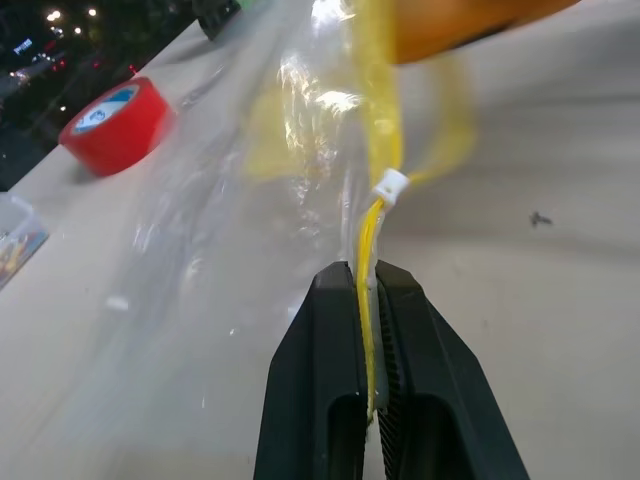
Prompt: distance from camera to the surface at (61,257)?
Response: 30.1 cm.

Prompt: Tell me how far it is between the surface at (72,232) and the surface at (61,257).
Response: 3.0 cm.

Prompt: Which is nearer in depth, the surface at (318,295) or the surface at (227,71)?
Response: The surface at (318,295).

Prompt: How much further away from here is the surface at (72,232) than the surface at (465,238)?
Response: 16.7 cm.

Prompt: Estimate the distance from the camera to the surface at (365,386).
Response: 6.2 cm.

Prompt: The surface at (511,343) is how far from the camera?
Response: 12.2 cm.

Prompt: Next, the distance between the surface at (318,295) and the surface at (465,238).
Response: 9.7 cm.

